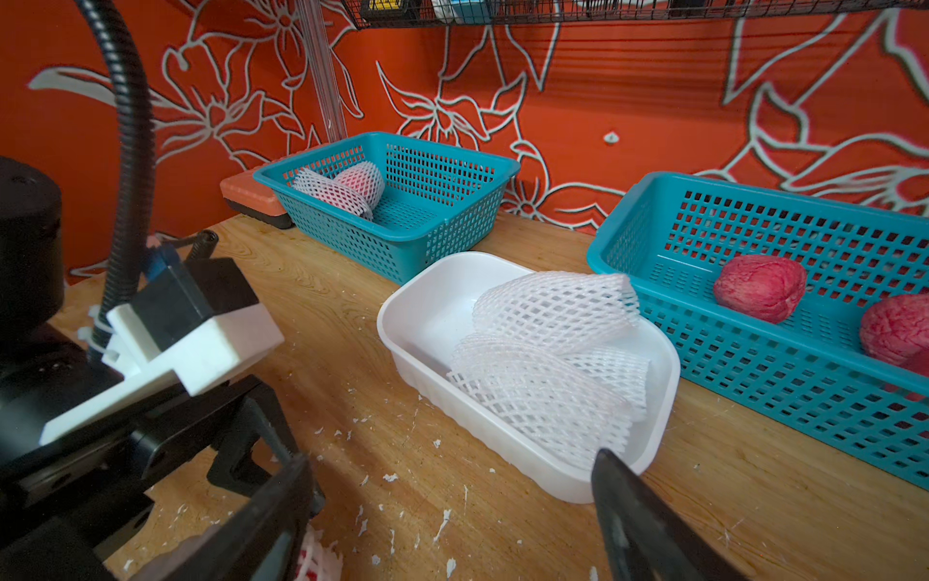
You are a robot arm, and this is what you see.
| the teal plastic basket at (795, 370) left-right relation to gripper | Right |
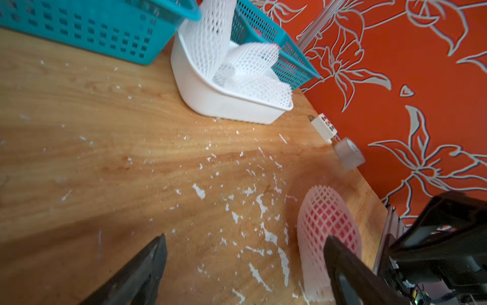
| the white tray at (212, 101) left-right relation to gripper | Left |
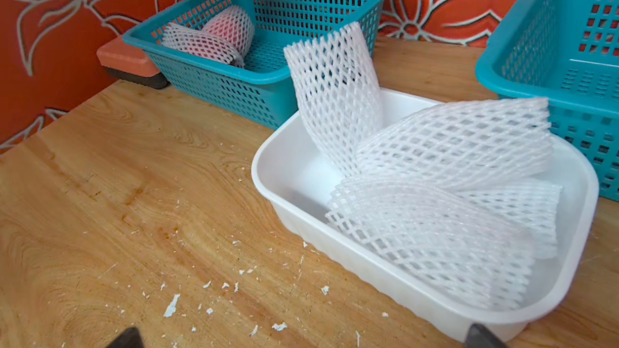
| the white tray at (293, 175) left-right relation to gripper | Left |
